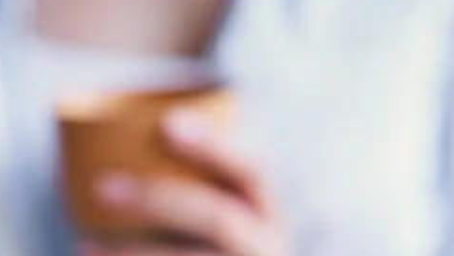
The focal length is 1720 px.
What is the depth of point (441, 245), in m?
0.83
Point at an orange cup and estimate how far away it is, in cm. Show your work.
Location: (129, 146)
Edge pixels: (65, 190), (220, 84)
Apparent span = √((220 - 65)² + (190 - 84)²) = 188 px
Physical span ≈ 8.0 cm
Depth = focal length · physical span / apparent span = 1720 · 8.0 / 188 = 73.2 cm
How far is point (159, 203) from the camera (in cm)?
77.1
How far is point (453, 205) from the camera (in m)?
0.83
